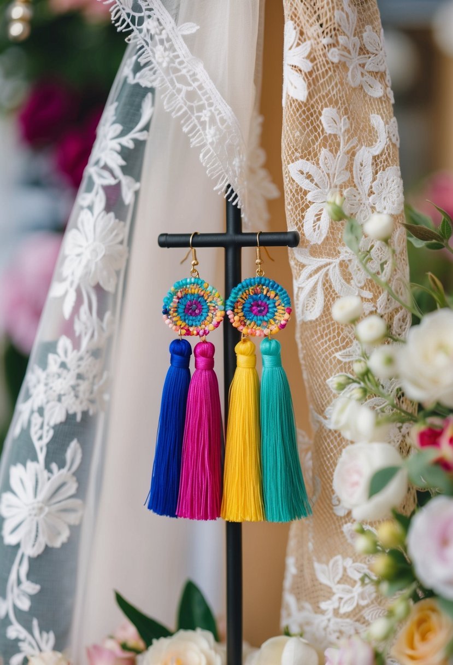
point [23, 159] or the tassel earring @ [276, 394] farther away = Point [23, 159]
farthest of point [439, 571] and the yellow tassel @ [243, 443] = The yellow tassel @ [243, 443]
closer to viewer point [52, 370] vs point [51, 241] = Point [52, 370]
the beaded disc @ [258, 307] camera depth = 34.5 cm
